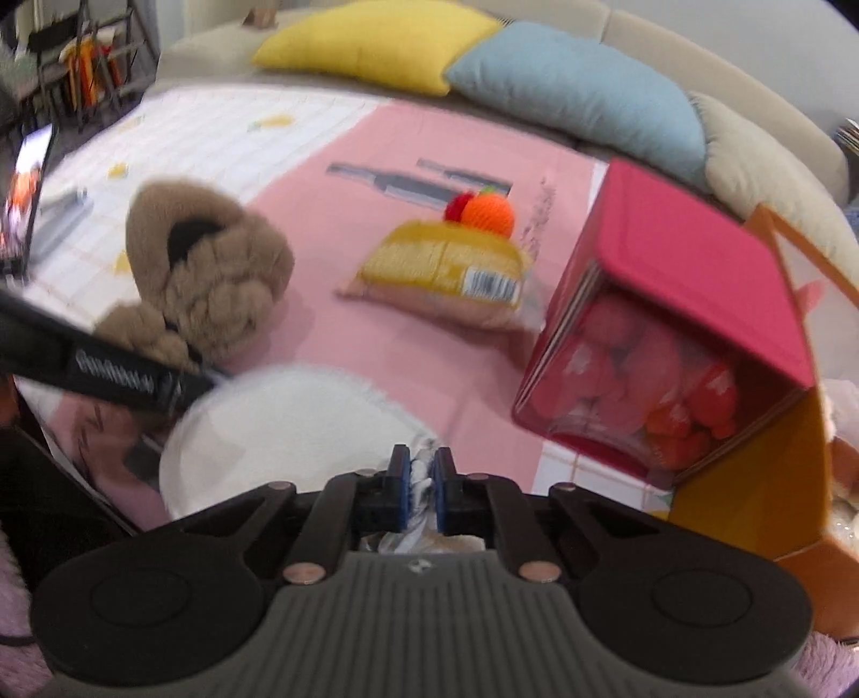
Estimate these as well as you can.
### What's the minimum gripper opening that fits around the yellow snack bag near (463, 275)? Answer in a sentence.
Measured across, the yellow snack bag near (463, 275) comes to 6.3 centimetres.

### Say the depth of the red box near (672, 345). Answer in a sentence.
Looking through the camera, the red box near (672, 345) is about 14.7 centimetres away.

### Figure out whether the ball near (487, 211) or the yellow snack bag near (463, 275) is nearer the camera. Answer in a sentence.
In this photo, of the yellow snack bag near (463, 275) and the ball near (487, 211), the one closer to the camera is the yellow snack bag.

